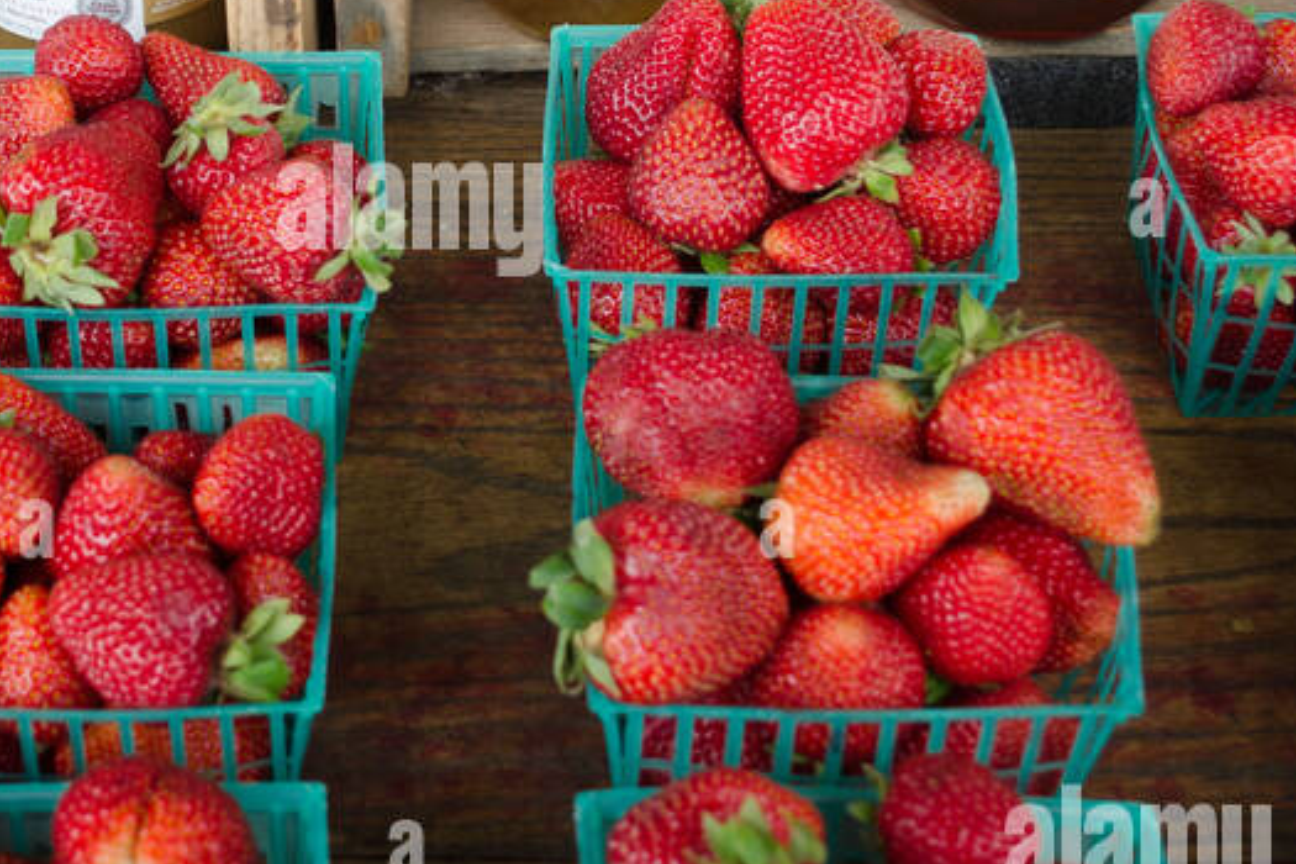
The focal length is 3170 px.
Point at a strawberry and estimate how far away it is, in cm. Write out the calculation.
Position in the image: (657, 601)
Edges: (546, 610), (786, 593)
Size in the image = sqrt((786 - 546)^2 + (610 - 593)^2) = 241 px
Actual size ≈ 4.8 cm
Distance from the camera = focal length * actual size / size in the image = 3170 * 4.8 / 241 = 63.1 cm
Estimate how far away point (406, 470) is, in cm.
77.0
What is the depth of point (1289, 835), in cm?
68.4
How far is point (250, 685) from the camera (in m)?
0.628
